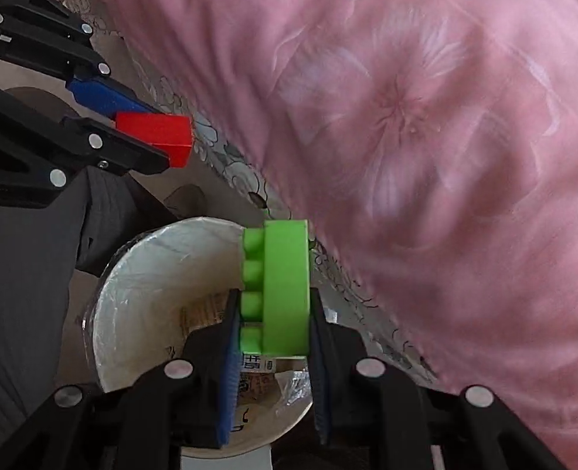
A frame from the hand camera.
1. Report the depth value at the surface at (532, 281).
14.2cm.
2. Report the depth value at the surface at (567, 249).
13.0cm.
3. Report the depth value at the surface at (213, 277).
53.9cm.
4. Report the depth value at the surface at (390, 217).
19.0cm.
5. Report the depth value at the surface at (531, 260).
14.0cm.
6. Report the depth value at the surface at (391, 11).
15.6cm.
